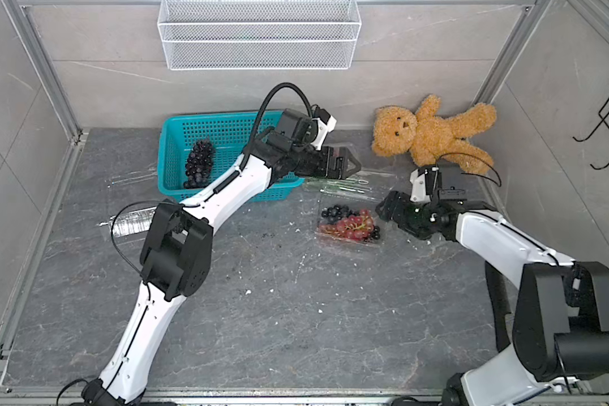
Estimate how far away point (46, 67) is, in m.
1.06
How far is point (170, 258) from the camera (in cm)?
61.3
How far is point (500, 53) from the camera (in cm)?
106.8
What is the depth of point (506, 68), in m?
1.07
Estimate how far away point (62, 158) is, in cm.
123.3
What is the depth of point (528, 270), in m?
0.48
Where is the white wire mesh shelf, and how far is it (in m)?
(196, 37), 0.900 m
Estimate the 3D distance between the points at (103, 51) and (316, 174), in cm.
63.7
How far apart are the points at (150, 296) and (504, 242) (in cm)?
51.0
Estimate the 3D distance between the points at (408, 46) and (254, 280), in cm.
70.0
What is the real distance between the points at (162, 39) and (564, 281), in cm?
80.6
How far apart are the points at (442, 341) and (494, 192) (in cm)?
50.3
